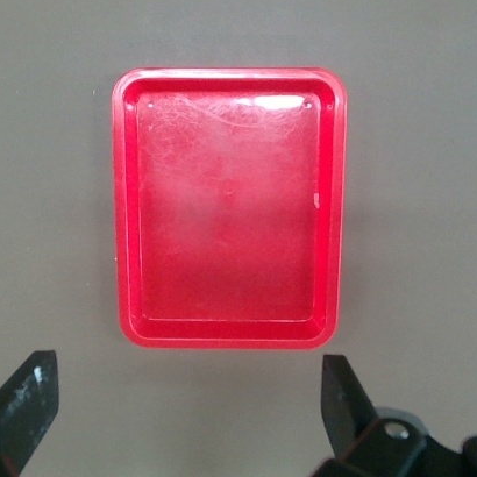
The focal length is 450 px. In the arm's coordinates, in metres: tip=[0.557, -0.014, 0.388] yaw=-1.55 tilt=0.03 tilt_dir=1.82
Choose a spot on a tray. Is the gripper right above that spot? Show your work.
Tray: pixel (229, 156)
Where the gripper would land: (221, 208)
Offset right in the image ≈ 0.011 m
Offset up in the image ≈ 0.065 m
Image right, in the arm's axes = (cos(yaw), sin(yaw)) = (cos(-1.55), sin(-1.55)) = (0.021, -1.000)
Image up, in the arm's axes = (-sin(yaw), cos(yaw)) = (1.000, 0.021)
Move = offset right × image right + offset up × image up = 0.011 × (0.021, -1.000) + 0.065 × (1.000, 0.021) = (0.065, -0.010) m
Goal = tip + move = (0.557, -0.014) + (0.065, -0.010) = (0.622, -0.024) m
Length of the move = √(0.065² + (-0.010)²) = 0.066 m
Lined up (within 0.02 m)? 0.066 ≥ 0.02, so no
